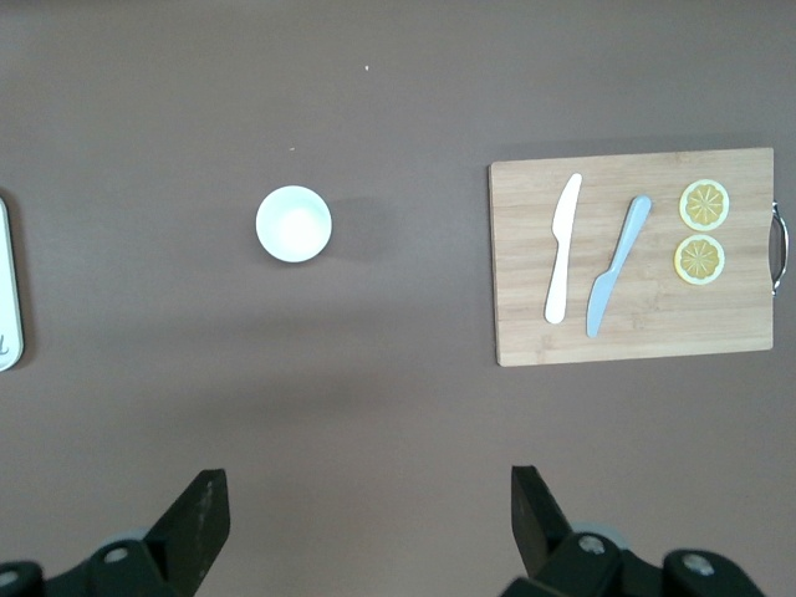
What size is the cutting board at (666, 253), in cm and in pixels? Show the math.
True span: about 32.1 cm
Edges: (493, 264), (767, 248)
Span in the image = sqrt((767 - 493)^2 + (264 - 248)^2) = 274 px
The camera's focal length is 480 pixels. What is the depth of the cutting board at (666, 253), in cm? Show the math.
Depth = focal length * true span / span in the image = 480 * 32.1 / 274 = 56.2 cm
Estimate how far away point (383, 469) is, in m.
0.585
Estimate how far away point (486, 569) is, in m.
0.595
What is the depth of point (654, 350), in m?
0.562
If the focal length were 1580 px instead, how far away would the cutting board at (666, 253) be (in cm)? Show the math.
Depth = focal length * true span / span in the image = 1580 * 32.1 / 274 = 185.1 cm
